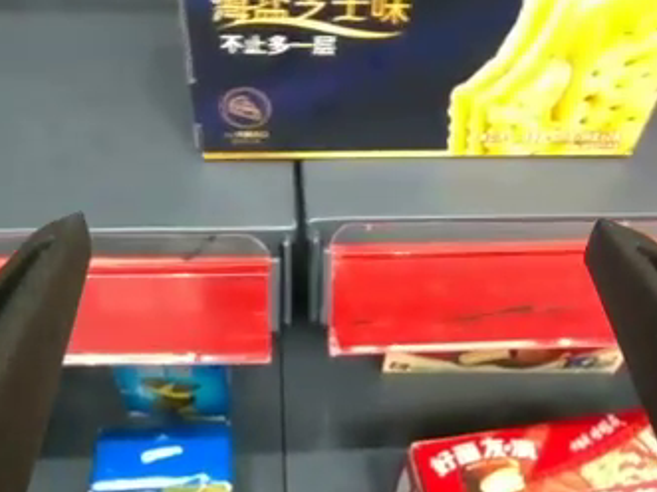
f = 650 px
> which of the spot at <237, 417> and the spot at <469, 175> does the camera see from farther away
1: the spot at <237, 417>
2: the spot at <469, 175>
1
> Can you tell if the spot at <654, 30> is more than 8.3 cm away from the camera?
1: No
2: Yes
2
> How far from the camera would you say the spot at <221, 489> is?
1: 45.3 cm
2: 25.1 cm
1
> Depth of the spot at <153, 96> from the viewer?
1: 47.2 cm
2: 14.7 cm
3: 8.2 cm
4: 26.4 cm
4
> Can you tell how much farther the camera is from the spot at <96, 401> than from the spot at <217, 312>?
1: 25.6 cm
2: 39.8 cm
2
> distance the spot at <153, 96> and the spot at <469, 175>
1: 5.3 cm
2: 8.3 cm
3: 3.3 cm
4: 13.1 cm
4
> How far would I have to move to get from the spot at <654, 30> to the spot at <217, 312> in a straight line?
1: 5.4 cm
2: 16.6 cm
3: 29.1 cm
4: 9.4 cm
2
